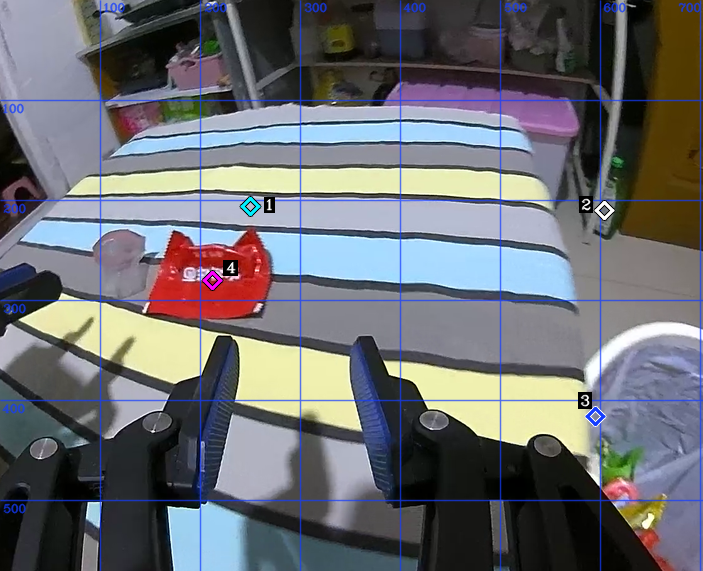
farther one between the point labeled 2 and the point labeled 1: The point labeled 2.
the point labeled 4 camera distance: 275 millimeters.
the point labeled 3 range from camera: 295 millimeters.
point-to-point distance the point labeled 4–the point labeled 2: 1071 millimeters.
